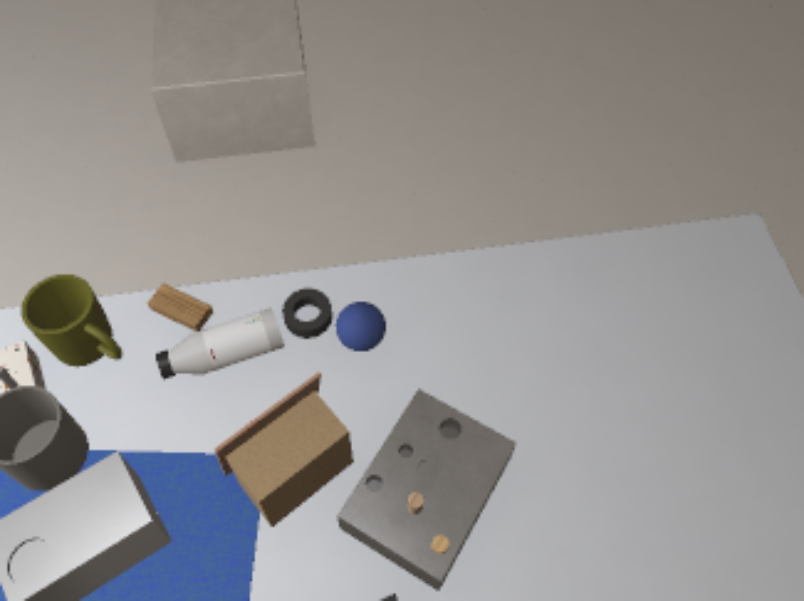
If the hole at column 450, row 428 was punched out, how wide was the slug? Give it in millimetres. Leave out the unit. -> 23
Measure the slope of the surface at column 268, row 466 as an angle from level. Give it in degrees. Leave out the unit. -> 0
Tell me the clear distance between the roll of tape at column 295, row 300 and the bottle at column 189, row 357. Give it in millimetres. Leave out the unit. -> 10
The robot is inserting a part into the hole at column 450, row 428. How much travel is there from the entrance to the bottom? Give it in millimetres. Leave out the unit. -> 21
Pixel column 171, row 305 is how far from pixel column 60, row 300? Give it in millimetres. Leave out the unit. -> 122
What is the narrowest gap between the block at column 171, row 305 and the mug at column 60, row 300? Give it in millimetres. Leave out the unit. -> 47
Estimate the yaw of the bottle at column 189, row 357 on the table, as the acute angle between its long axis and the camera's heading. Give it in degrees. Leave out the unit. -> 68
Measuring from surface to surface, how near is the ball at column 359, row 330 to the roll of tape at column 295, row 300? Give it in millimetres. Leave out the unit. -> 14
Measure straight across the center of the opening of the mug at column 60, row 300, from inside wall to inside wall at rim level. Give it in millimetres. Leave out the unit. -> 66
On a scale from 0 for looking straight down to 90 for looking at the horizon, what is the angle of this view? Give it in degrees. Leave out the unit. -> 31
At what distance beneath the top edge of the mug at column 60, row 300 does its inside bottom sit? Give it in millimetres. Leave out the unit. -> 82
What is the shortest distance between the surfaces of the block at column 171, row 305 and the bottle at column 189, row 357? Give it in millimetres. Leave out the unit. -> 17
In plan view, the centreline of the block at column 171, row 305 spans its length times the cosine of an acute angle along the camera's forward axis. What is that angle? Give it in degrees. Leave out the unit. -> 64
